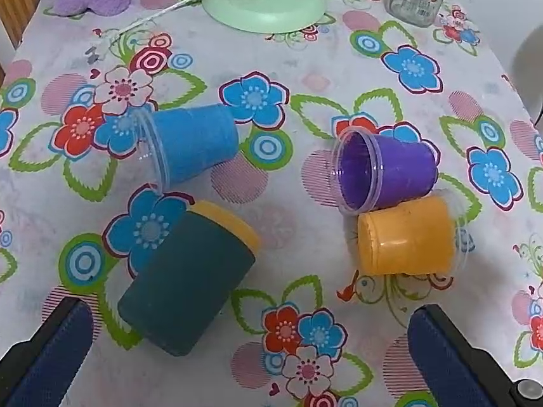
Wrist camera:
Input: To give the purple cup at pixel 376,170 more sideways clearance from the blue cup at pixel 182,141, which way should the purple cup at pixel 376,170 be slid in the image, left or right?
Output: Right.
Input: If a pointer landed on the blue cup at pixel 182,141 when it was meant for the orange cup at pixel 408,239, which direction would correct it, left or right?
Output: Right.
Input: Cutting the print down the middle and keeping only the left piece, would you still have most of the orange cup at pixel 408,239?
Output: No.
